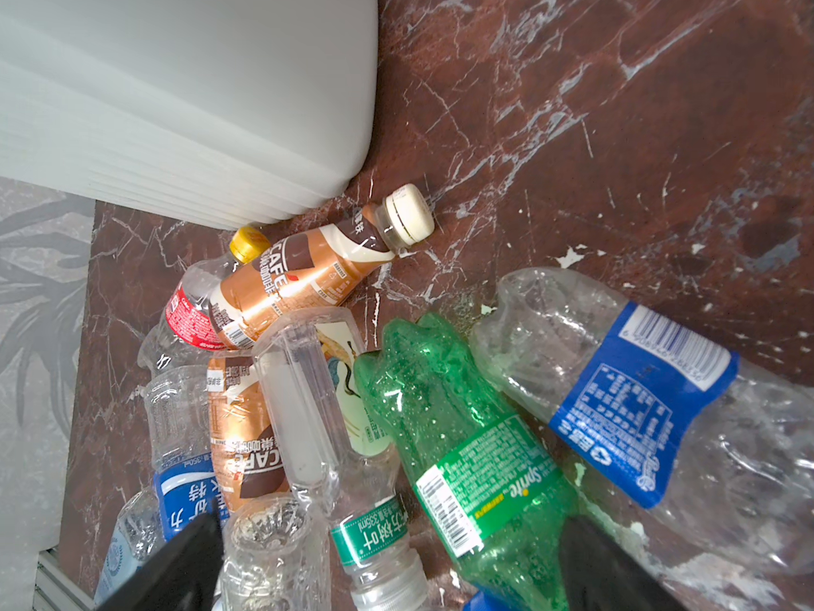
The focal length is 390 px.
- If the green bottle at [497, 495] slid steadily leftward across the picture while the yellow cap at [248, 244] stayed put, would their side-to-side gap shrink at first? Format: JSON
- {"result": "yes"}
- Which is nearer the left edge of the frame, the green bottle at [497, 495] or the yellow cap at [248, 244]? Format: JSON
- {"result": "the yellow cap"}
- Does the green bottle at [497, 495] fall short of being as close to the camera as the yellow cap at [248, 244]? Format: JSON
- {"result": "no"}
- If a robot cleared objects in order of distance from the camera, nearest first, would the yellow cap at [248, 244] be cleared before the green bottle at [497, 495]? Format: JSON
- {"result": "no"}
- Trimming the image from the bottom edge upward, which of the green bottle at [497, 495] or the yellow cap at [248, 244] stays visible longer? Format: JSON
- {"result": "the yellow cap"}
